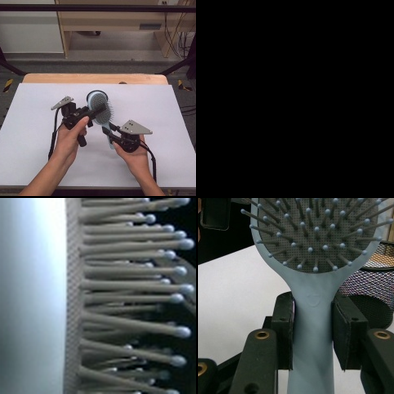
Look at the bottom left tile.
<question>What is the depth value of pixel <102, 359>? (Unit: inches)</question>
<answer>It's roughly 3.4 in from the lens.</answer>
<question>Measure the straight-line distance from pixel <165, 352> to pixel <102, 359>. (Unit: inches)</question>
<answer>Just about 0.5 in.</answer>
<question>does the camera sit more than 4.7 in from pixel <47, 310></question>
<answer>nope</answer>
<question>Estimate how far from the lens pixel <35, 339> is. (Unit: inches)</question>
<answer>That's 2.8 in.</answer>
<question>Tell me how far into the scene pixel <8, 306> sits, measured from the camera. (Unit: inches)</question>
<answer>Looks like 2.8 in.</answer>
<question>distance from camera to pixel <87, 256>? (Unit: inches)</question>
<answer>3.4 in.</answer>
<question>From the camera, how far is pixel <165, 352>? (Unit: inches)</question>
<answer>Its depth is about 3.5 in.</answer>
